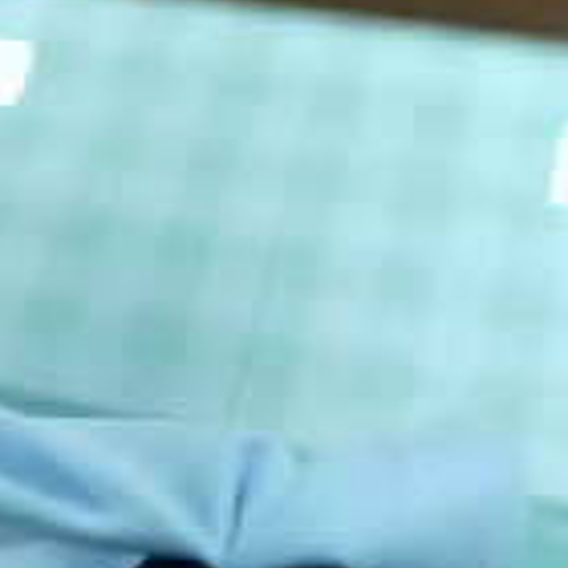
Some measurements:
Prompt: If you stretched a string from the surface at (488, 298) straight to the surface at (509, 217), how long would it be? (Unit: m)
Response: 0.064

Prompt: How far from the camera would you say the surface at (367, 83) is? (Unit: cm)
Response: 71.3

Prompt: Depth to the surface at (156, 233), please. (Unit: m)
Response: 0.666

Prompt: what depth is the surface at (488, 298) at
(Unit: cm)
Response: 63.6

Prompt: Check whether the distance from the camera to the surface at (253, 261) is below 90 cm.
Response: yes

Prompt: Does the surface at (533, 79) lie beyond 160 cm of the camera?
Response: no

